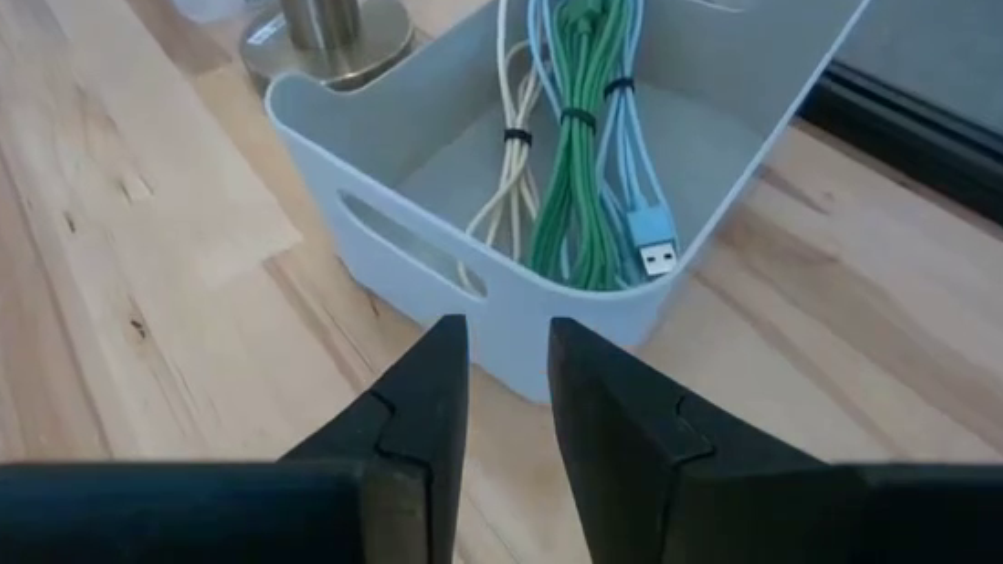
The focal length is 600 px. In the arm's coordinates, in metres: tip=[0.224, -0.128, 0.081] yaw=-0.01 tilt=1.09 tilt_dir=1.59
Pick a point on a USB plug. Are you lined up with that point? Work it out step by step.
USB plug: at (656, 254)
Where the gripper would land if lowered straight down: (502, 511)
Error right in the image ≈ 0.058 m
Error up in the image ≈ 0.078 m
Image right, in the arm's axes = (cos(yaw), sin(yaw)) = (cos(-0.01), sin(-0.01)) = (1.000, -0.010)
Image up, in the arm's axes = (-sin(yaw), cos(yaw)) = (0.010, 1.000)
Move = error right × image right + error up × image up = 0.058 × (1.000, -0.010) + 0.078 × (0.010, 1.000) = (0.059, 0.077) m
Goal = tip + move = (0.224, -0.128) + (0.059, 0.077) = (0.283, -0.051) m
Length of the move = √(0.059² + 0.077²) = 0.097 m
Lined up (within 0.02 m)? 0.097 ≥ 0.02, so no
